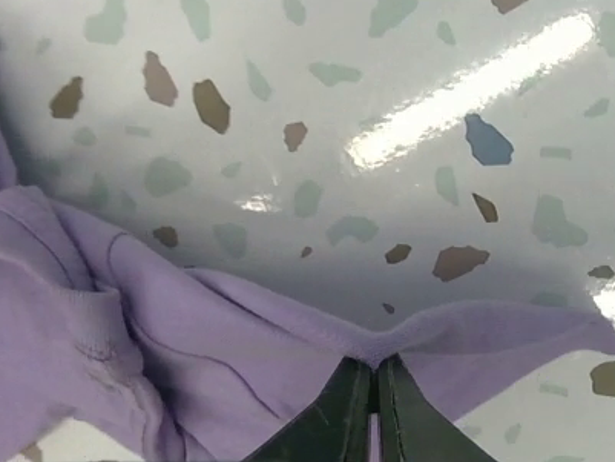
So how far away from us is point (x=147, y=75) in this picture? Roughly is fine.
~244 millimeters
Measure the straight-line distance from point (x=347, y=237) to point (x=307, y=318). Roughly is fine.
~59 millimeters
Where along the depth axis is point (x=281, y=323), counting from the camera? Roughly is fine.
~184 millimeters
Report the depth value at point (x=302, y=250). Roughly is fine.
~234 millimeters
